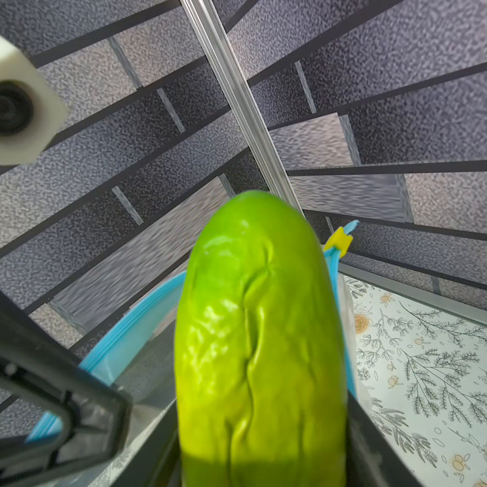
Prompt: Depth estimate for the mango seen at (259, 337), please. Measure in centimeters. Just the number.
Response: 6.7

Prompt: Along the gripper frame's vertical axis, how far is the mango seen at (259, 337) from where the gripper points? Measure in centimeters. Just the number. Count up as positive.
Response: 3.9

